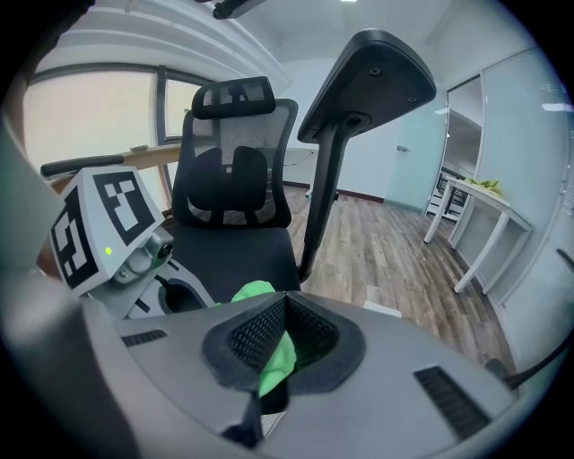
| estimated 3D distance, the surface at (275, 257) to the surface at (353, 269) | 74 centimetres |
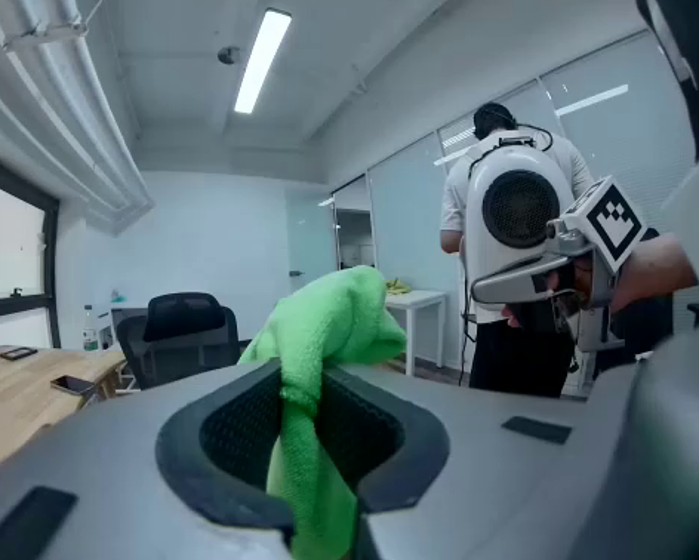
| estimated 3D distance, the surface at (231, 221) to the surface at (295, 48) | 229 centimetres |
